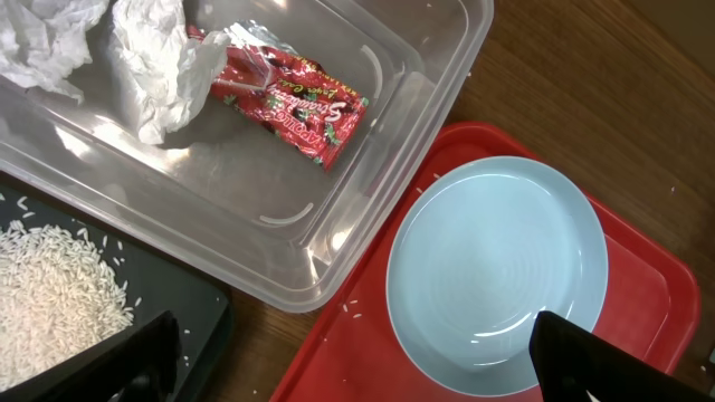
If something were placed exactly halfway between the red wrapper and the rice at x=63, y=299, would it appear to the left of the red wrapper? yes
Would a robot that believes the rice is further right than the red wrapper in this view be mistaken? yes
